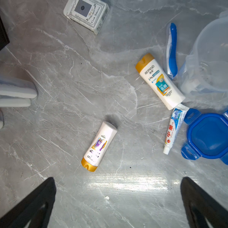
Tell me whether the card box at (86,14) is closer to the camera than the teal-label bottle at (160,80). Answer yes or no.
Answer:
No
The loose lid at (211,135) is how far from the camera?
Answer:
25.4 cm
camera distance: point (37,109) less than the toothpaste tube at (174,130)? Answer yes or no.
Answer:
No
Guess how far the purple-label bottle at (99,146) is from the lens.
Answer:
30.5 cm
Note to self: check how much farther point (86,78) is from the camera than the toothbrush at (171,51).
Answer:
7.1 cm
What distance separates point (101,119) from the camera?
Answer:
33.0 cm
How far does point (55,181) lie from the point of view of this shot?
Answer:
37.6 cm
